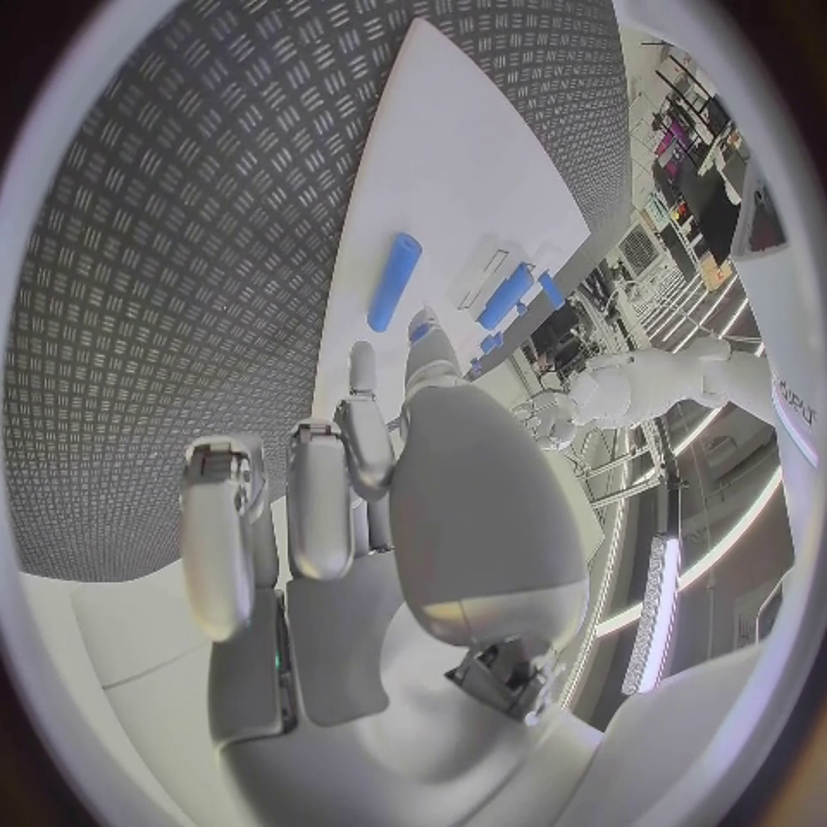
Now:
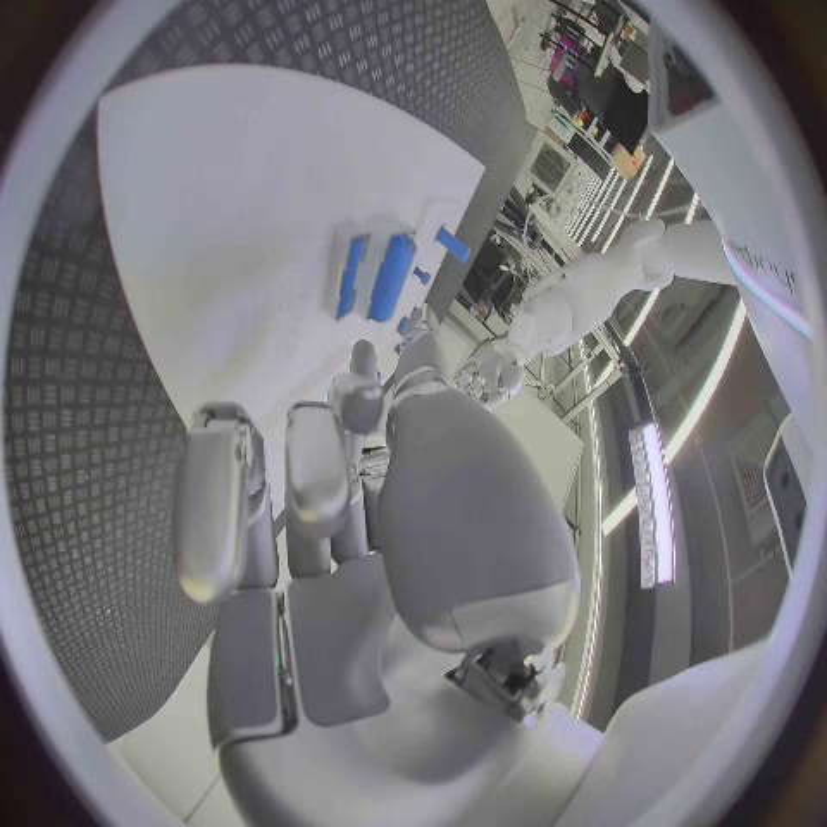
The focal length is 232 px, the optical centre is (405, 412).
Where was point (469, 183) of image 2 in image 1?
[575, 240]
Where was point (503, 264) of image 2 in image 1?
[574, 328]
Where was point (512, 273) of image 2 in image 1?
[580, 339]
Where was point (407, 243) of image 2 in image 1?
[526, 273]
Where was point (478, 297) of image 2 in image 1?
[541, 351]
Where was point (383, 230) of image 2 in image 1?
[516, 254]
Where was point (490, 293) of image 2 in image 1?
[554, 352]
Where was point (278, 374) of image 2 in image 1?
[398, 327]
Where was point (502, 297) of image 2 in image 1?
[564, 359]
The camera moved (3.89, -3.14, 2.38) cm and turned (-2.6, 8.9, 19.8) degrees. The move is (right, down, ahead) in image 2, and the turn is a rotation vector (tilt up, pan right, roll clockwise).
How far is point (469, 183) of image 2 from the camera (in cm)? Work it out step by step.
Match in image 1: (575, 240)
Lens distortion: too large to triangulate
Depth ≈ 24.4 cm
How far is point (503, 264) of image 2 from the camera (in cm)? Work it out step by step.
Match in image 1: (574, 328)
Lens distortion: too large to triangulate
Depth ≈ 173.0 cm
